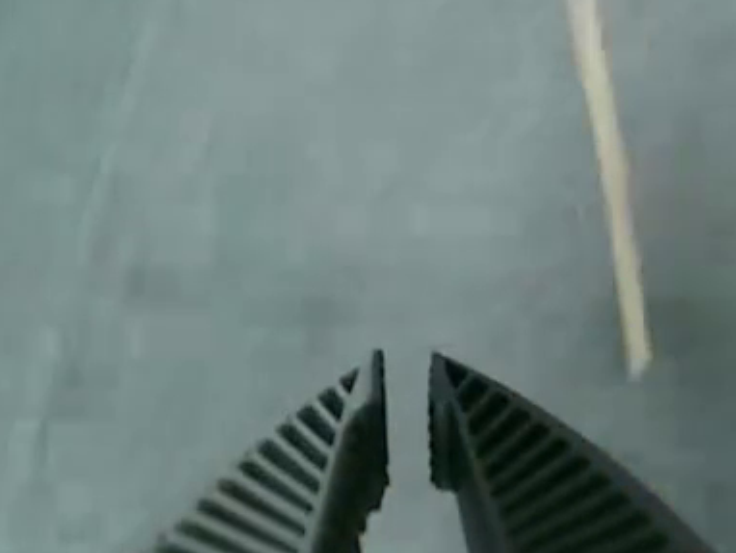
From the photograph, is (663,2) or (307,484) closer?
(307,484)

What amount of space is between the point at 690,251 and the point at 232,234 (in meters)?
0.176

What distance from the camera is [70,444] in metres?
0.326

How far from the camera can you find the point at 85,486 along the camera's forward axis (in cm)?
32.3

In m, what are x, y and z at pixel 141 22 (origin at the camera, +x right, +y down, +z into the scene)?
(-0.092, -0.104, 0.364)

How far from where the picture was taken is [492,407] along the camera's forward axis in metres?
0.120

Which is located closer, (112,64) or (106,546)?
(106,546)

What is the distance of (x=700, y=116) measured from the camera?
0.335 m

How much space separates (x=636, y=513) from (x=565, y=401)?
0.225 m

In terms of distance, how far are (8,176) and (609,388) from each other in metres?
0.244

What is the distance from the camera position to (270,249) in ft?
1.105

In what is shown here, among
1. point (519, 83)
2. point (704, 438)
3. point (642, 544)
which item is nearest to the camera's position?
point (642, 544)

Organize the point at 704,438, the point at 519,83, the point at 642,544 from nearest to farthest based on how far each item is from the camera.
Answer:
the point at 642,544 → the point at 704,438 → the point at 519,83

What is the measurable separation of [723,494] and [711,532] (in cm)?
1.4

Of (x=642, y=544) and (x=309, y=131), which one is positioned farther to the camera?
(x=309, y=131)

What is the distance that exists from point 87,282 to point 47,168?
0.050 m

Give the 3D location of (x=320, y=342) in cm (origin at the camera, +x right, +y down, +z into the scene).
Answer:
(-1.7, 2.4, 32.7)

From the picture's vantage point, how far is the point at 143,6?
366 mm

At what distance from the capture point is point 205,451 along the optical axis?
322 millimetres

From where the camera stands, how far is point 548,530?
0.094 meters

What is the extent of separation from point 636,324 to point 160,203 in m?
0.187

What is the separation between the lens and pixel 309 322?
32.9 cm

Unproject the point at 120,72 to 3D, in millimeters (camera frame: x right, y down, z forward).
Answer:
(-99, -82, 359)
